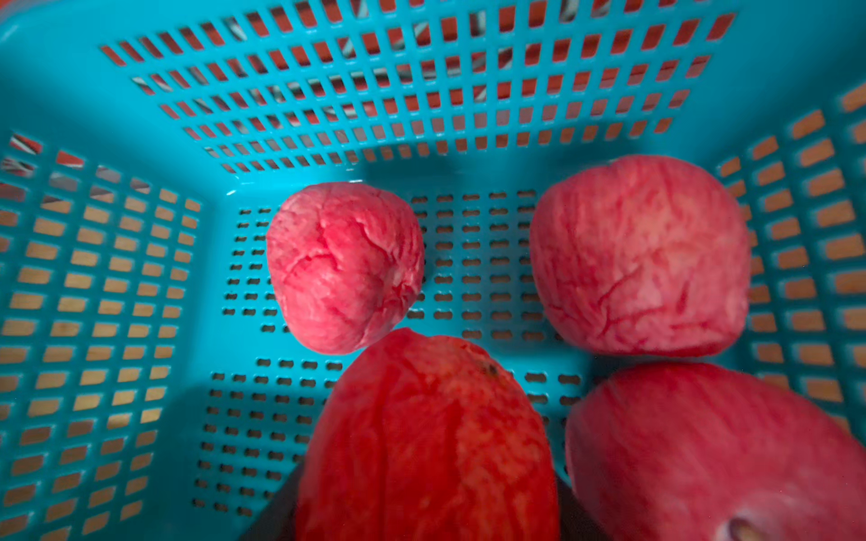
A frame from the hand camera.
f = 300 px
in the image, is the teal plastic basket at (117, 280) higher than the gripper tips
yes
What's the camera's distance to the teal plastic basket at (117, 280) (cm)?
16.1
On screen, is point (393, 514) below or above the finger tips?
below
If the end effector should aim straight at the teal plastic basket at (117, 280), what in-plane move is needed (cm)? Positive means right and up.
(-16.4, +0.8)
